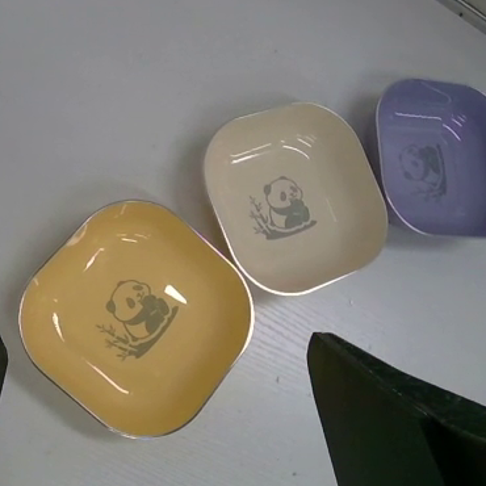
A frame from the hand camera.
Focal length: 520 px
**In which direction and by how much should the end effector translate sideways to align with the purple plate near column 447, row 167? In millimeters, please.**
right by 259

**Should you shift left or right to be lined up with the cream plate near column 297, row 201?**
right

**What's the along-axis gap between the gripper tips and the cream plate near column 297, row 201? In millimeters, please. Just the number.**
238

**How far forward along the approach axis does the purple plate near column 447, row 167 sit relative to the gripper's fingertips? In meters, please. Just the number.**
0.30

